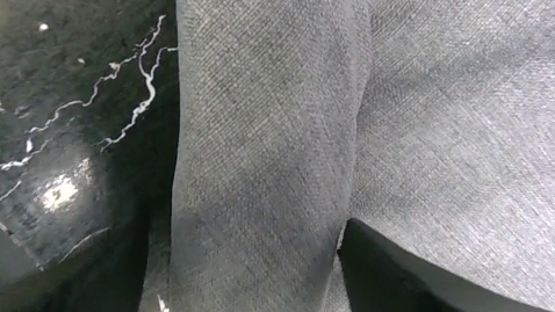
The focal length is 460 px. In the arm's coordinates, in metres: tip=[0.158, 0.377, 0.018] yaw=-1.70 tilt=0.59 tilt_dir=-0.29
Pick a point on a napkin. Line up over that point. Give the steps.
Napkin: at (252, 118)
Going straight down, the gripper lands at: (239, 228)
Error right in the picture ≈ 0.003 m
Error up in the picture ≈ 0.040 m
Picture right, in the arm's axes = (cos(yaw), sin(yaw)) = (cos(-1.70), sin(-1.70)) = (-0.129, -0.992)
Picture up, in the arm's axes = (-sin(yaw), cos(yaw)) = (0.992, -0.129)
Move = error right × picture right + error up × picture up = 0.003 × (-0.129, -0.992) + 0.040 × (0.992, -0.129) = (0.039, -0.008) m
Target = tip + move = (0.158, 0.377) + (0.039, -0.008) = (0.197, 0.369) m
Length of the move = √(0.039² + (-0.008)²) = 0.040 m
Lined up already (within 0.02 m)? 0.040 ≥ 0.02, so no
